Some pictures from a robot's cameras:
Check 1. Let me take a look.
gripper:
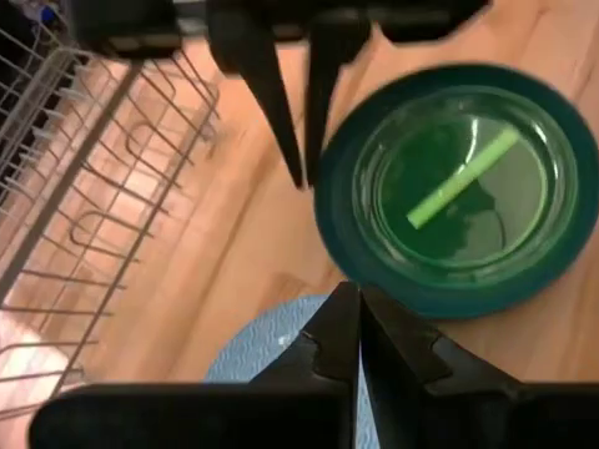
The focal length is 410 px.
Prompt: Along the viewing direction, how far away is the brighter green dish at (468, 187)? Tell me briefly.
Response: Looks like 301 mm.

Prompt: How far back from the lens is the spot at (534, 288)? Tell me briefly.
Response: 238 mm or so.

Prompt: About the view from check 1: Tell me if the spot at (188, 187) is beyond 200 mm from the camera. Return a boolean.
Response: True

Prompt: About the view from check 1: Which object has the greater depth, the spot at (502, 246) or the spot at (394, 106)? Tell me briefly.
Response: That would be the spot at (394, 106).

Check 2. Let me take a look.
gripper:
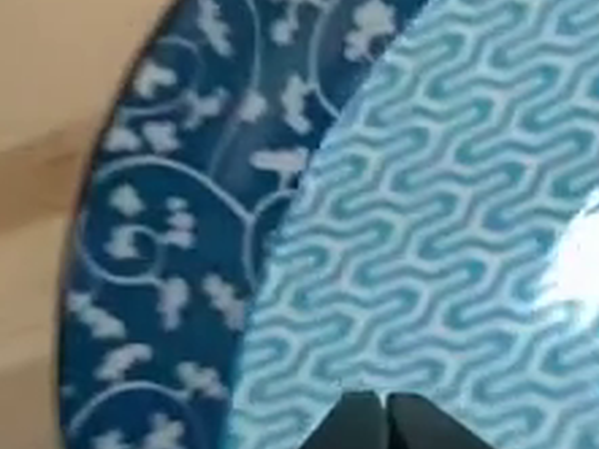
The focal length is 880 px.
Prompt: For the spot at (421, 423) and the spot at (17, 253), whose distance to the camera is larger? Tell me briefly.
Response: My answer is the spot at (17, 253).

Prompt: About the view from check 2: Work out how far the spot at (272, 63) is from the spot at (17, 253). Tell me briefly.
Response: Roughly 75 mm in a straight line.

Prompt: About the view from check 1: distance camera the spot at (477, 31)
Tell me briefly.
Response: It's 351 mm away.

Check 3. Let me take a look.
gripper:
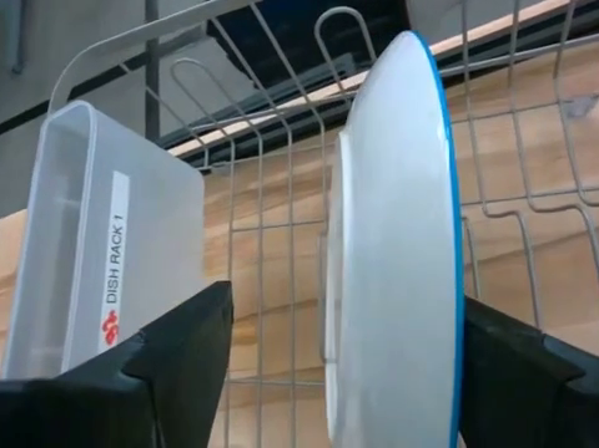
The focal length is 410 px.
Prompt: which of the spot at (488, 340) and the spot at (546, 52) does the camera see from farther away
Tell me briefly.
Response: The spot at (546, 52) is further.

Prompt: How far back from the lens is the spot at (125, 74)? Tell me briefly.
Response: 1744 mm or so.

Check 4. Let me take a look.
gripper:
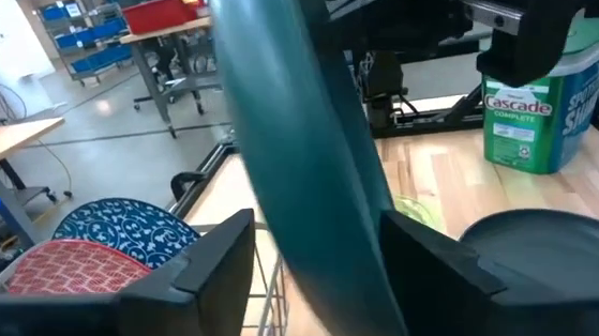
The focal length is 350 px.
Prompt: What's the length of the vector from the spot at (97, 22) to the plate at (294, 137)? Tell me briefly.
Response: It's about 5835 mm.

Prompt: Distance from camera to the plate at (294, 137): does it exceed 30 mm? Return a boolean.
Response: True

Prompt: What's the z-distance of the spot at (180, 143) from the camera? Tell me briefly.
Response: Roughly 3122 mm from the viewpoint.

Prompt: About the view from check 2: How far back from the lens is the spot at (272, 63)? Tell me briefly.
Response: About 151 mm from the camera.

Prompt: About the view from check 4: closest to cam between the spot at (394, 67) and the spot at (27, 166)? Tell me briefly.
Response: The closer one is the spot at (394, 67).

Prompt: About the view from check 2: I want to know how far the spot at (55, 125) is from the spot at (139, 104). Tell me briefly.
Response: About 42 mm apart.

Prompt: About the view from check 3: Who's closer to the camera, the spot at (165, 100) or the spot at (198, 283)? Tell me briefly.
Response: Closer: the spot at (198, 283)

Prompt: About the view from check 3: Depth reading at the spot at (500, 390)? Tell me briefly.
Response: That's 71 mm.

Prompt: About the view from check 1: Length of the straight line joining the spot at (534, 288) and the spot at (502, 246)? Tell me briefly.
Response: approx 41 mm

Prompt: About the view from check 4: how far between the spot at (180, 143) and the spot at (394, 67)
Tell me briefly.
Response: Best guess: 2774 mm.

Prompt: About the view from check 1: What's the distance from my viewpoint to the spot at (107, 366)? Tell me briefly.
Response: It's roughly 390 mm from the lens.

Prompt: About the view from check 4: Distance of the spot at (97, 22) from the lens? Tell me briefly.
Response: That's 4720 mm.

